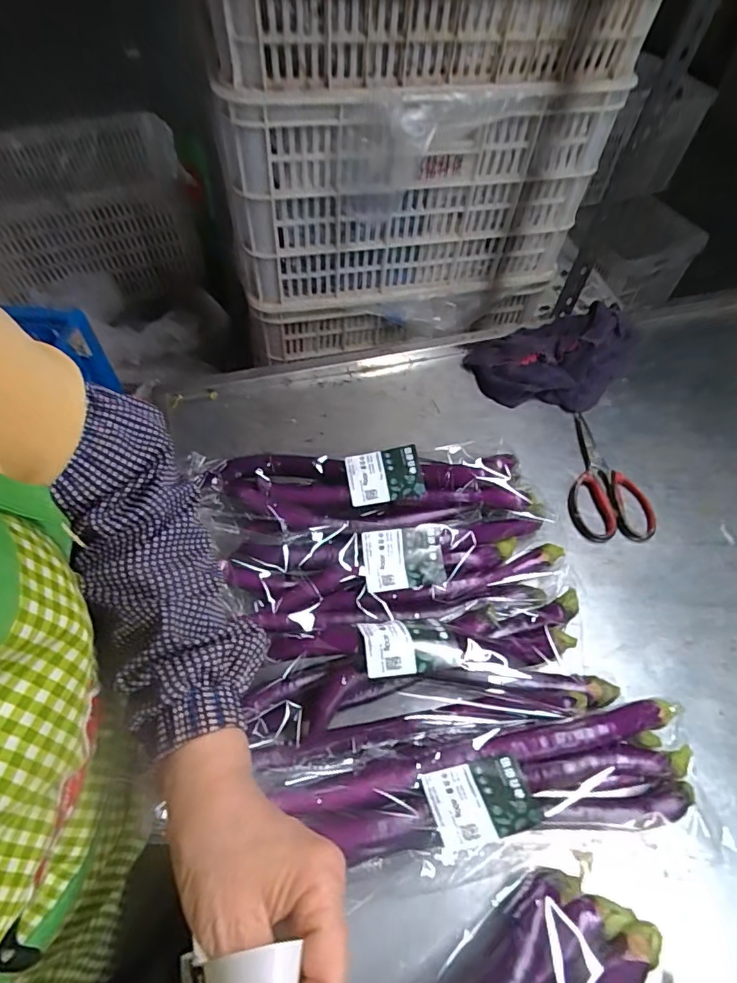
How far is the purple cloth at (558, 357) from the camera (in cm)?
73.1
